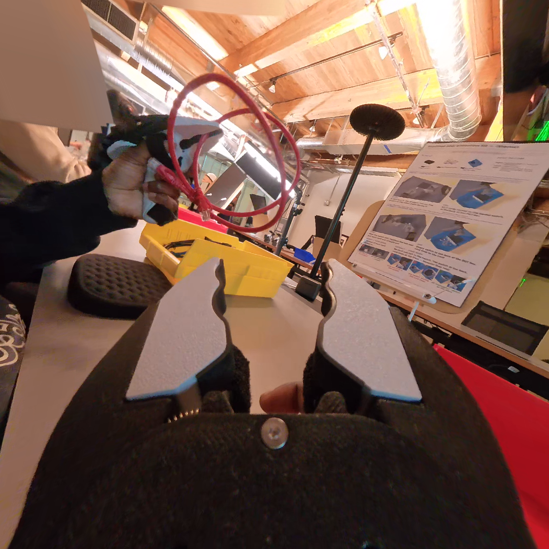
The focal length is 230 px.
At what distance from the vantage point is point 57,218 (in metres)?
0.283

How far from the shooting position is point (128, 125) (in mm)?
265

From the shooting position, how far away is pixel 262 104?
4.611 metres

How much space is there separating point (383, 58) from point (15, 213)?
3845mm

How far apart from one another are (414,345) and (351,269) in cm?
60.9

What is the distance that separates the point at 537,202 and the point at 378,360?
6.934 m

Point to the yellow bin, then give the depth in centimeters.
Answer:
(237, 261), 45.8 centimeters

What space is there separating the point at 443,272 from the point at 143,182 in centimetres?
60.8

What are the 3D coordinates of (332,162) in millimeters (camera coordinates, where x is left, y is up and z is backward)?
(-1244, 2399, -4949)

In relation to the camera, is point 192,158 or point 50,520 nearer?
point 50,520

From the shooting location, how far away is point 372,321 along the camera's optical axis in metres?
0.084

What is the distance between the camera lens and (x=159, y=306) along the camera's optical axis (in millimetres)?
90

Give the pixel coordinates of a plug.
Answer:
(206, 214)

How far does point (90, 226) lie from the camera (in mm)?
303

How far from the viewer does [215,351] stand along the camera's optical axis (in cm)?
7.2

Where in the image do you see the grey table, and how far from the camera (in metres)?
(267,320), 0.445 metres

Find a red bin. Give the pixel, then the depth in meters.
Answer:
(505,410), 0.279 meters

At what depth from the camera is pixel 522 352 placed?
1.752m

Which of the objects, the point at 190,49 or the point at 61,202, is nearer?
the point at 61,202

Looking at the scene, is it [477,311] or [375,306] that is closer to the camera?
[375,306]

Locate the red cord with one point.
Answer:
[234, 166]

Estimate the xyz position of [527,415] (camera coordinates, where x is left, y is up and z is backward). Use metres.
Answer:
(-0.294, -0.164, -0.267)

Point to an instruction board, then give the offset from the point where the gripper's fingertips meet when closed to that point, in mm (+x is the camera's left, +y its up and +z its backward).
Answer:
(445, 220), offset (-418, 125, -418)
